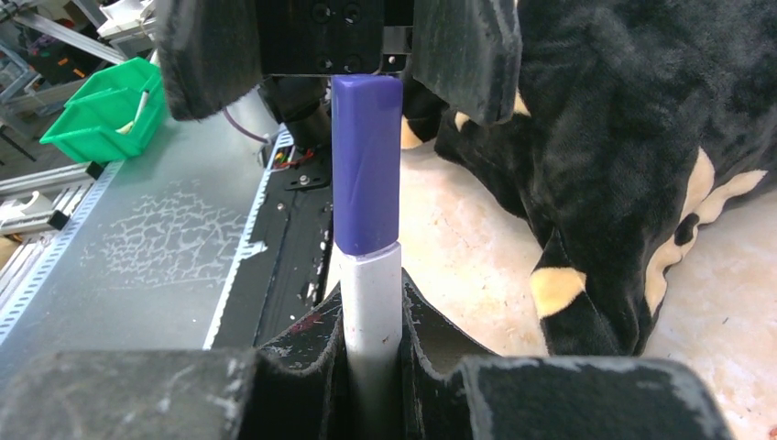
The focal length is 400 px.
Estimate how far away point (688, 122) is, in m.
0.260
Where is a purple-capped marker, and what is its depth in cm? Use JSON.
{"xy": [365, 95], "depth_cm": 6.4}
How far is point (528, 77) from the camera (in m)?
0.315
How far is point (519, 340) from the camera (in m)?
0.350
